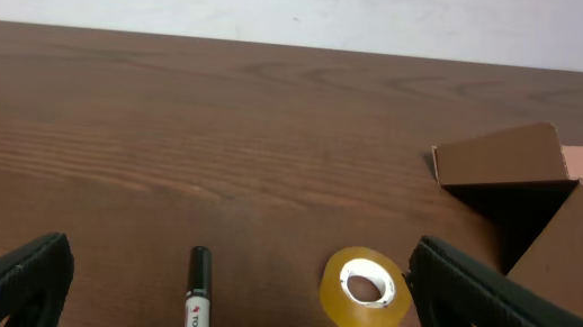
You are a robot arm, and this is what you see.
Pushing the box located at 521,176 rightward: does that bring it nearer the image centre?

No

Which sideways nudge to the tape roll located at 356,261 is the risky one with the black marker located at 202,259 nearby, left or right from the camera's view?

Left

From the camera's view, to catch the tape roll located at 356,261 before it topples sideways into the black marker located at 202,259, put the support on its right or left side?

Left

